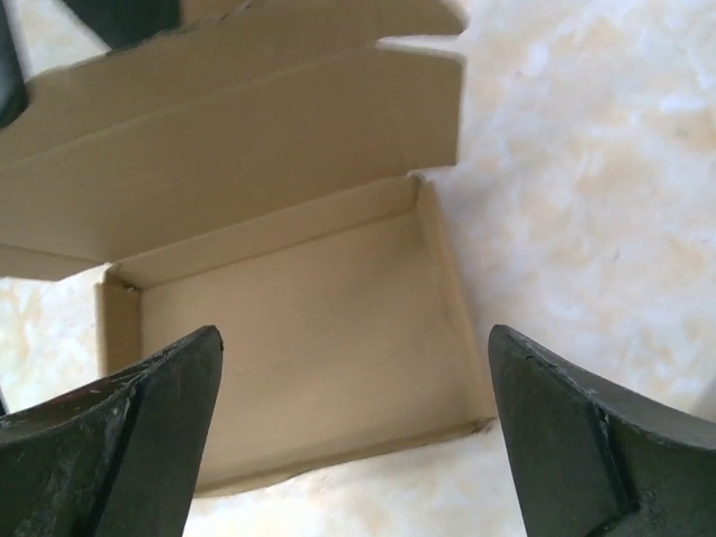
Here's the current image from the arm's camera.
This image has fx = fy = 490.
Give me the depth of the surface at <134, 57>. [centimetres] Roughly 12.8 centimetres
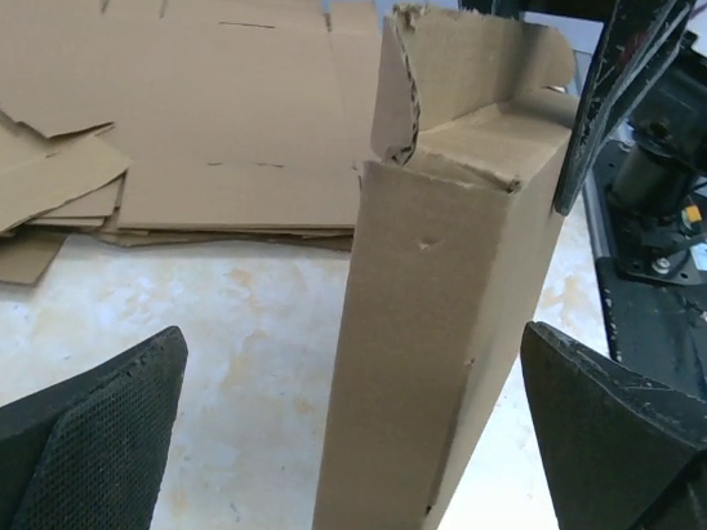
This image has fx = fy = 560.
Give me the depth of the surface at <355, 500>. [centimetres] Roughly 15.3 centimetres
